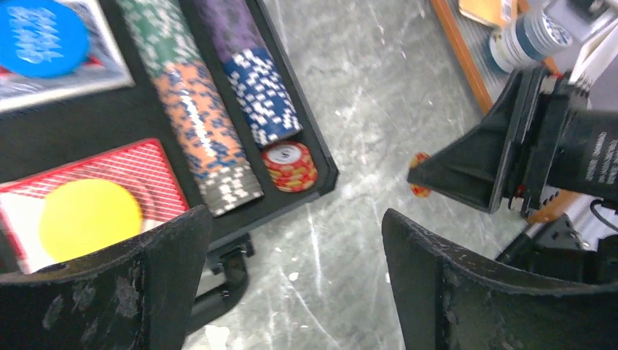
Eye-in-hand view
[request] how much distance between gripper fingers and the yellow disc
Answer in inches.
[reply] About 4.6 in from the yellow disc.
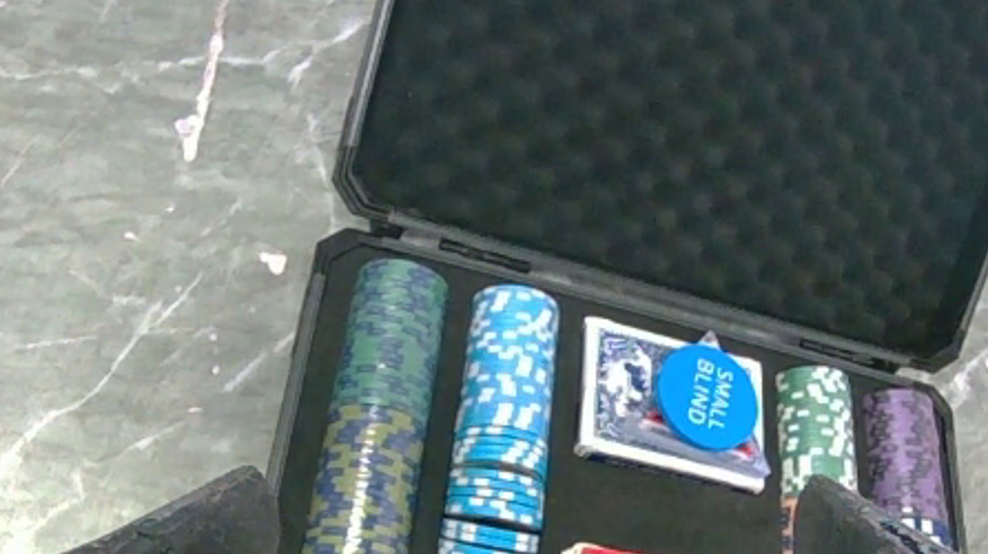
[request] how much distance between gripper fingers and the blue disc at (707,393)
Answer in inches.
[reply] About 11.0 in from the blue disc at (707,393).
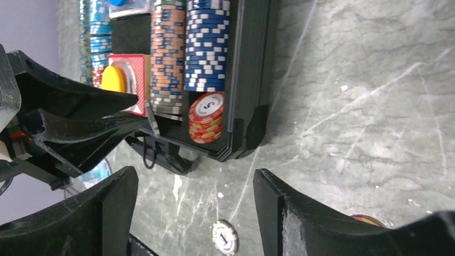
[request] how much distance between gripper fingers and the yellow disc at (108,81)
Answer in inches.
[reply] About 8.8 in from the yellow disc at (108,81).
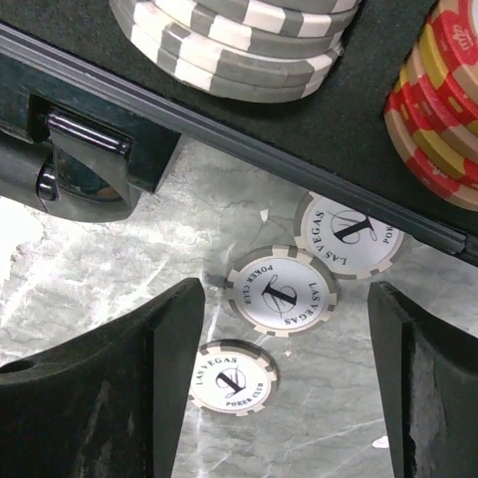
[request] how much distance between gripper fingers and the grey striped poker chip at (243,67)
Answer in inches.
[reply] About 3.8 in from the grey striped poker chip at (243,67).
